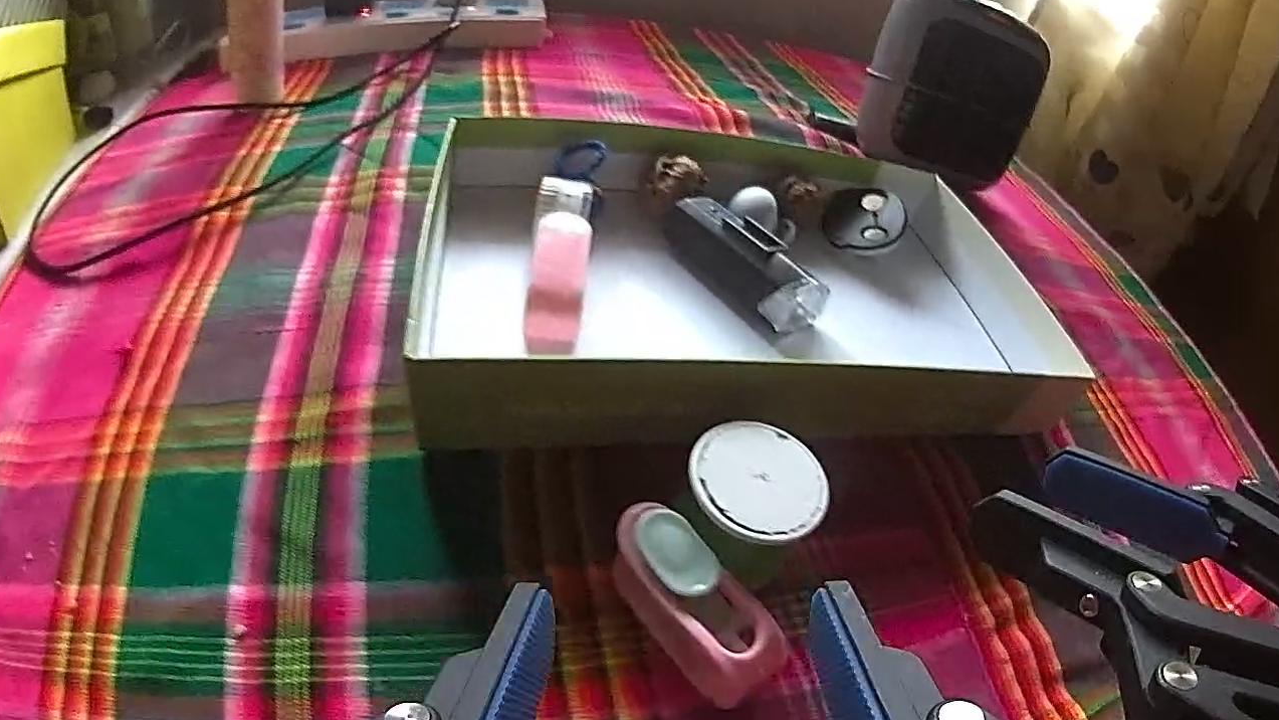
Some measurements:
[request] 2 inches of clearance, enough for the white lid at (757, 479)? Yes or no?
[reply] yes
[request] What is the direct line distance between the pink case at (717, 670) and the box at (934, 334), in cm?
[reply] 18.8 centimetres
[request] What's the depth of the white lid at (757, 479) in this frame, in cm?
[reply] 14.4 centimetres
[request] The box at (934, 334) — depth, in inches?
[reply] 9.9 inches
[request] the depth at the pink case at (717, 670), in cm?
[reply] 12.6 centimetres
